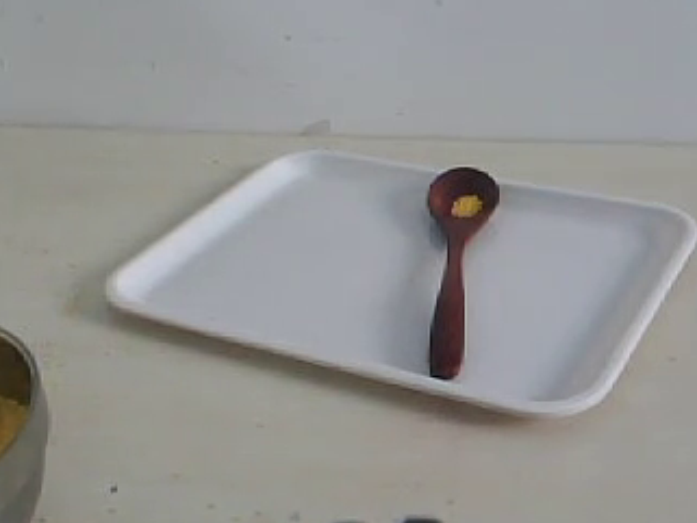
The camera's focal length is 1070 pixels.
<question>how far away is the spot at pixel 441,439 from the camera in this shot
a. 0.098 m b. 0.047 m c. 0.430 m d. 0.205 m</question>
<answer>c. 0.430 m</answer>
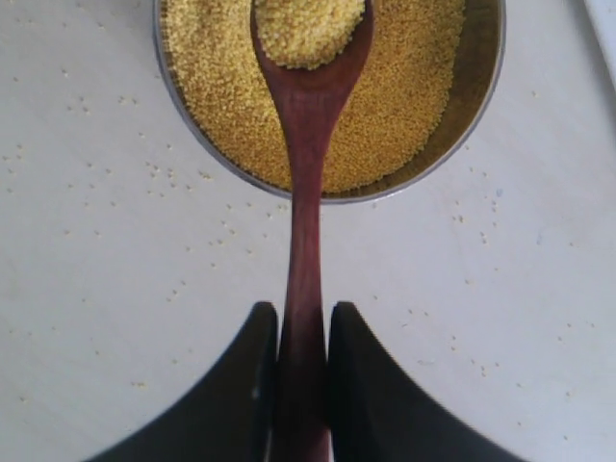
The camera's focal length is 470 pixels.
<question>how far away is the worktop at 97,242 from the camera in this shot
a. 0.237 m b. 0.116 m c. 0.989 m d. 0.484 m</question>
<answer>a. 0.237 m</answer>
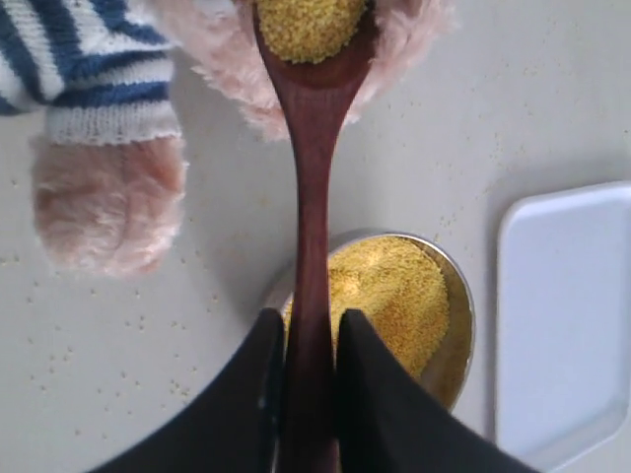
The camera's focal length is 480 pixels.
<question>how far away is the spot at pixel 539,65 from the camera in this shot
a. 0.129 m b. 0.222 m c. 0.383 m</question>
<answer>c. 0.383 m</answer>
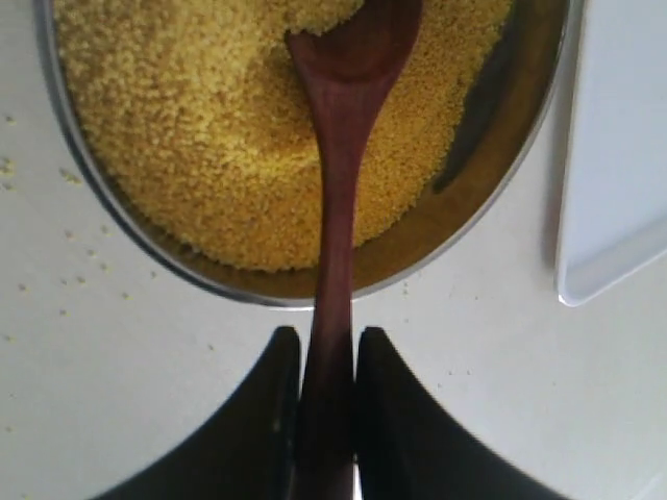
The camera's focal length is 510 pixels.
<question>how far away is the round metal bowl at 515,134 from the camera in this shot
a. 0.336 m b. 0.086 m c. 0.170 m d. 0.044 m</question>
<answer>c. 0.170 m</answer>
